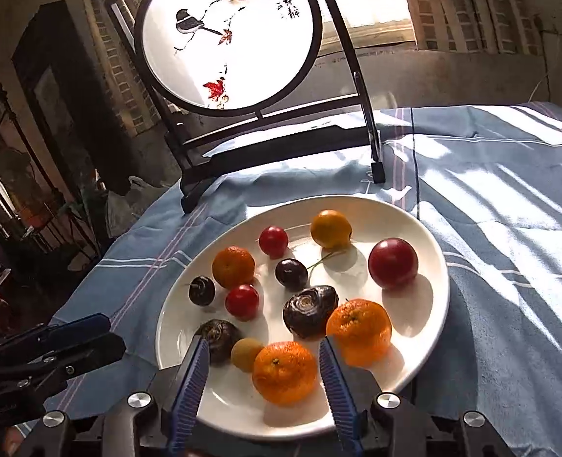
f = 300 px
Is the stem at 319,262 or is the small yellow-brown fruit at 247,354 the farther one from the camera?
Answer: The stem
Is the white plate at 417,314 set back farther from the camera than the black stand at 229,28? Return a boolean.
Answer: False
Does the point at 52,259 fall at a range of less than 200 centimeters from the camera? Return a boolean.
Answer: False
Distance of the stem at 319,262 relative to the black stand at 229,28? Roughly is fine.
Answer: 38 centimeters
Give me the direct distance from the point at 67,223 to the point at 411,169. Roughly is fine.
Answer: 241 centimeters
